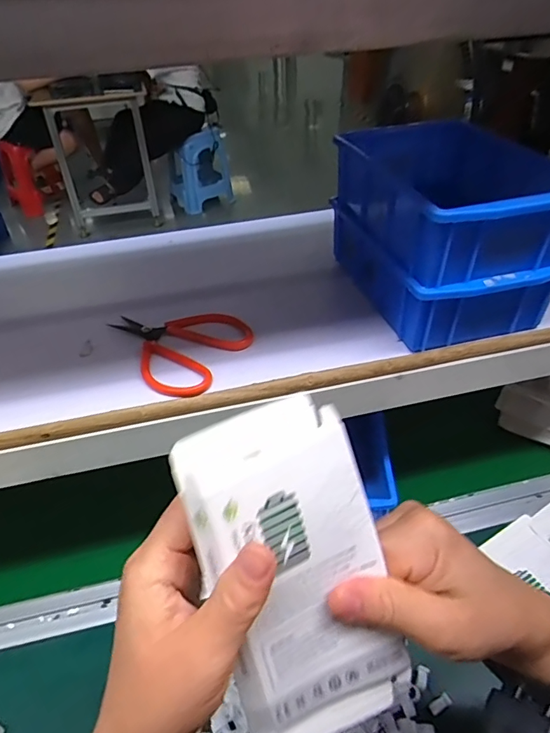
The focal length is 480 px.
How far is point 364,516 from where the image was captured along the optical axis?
0.240 meters

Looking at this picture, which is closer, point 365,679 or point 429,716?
point 365,679

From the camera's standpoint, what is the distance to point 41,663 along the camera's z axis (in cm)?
42.7

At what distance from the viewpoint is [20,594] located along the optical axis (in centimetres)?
55.6

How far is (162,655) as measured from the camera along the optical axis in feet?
0.647

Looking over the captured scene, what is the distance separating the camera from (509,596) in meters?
0.246

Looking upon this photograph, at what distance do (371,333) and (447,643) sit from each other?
0.268 m

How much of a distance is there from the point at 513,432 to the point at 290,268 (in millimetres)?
351

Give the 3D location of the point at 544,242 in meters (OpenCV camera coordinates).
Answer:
(0.194, -0.090, 0.354)

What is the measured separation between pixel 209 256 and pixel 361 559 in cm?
41.2

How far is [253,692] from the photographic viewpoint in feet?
0.751

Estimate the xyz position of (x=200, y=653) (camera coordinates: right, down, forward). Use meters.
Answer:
(-0.030, 0.116, 0.194)

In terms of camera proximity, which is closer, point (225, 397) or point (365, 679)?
point (365, 679)

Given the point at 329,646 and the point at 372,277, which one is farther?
the point at 372,277

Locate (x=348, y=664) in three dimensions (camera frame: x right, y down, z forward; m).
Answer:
(0.037, 0.150, 0.245)

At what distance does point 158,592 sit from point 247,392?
181mm

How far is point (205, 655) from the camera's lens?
0.194m

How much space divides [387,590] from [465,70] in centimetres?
101.8

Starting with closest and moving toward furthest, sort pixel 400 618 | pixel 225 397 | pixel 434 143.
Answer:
1. pixel 400 618
2. pixel 225 397
3. pixel 434 143

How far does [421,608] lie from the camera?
9.18 inches

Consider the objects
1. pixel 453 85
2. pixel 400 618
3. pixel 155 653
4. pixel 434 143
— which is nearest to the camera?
pixel 155 653

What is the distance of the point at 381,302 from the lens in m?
0.430

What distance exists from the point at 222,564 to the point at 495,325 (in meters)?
0.307
